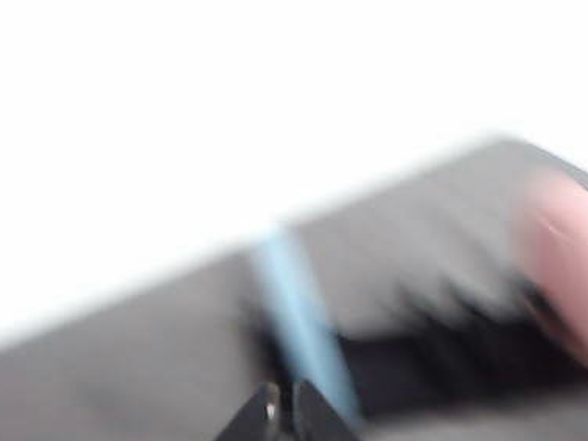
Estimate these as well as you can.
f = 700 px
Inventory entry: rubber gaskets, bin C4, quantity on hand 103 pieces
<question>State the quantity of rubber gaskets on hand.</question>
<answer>103 pieces</answer>
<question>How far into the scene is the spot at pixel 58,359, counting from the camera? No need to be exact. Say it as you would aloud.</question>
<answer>Seventy-seven centimetres</answer>
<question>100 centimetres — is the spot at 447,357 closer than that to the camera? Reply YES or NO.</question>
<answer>YES</answer>
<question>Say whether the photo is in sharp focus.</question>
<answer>No, it's blurry</answer>
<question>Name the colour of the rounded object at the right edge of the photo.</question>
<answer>Pink</answer>
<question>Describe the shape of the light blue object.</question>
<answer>It is a long, narrow, straight strip.</answer>
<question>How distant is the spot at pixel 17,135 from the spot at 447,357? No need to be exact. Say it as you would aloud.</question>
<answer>Forty-nine centimetres</answer>
